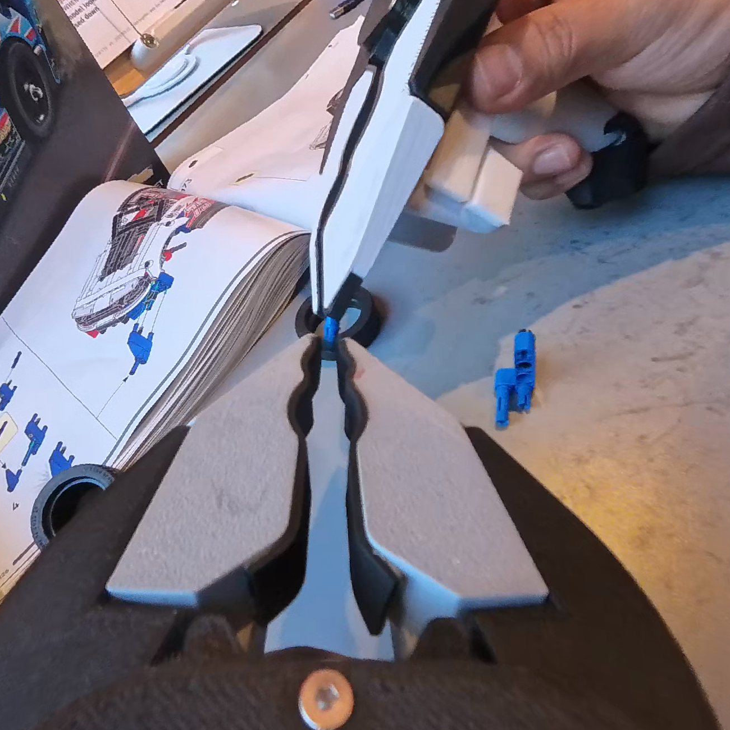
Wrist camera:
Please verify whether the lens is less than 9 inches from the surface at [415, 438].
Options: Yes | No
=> Yes
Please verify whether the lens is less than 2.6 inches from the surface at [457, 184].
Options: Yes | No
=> No
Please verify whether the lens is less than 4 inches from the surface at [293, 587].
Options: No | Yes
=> Yes
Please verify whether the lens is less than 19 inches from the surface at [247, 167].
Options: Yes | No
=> Yes
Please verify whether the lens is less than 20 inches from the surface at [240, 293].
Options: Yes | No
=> Yes
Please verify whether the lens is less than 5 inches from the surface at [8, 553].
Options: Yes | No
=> No
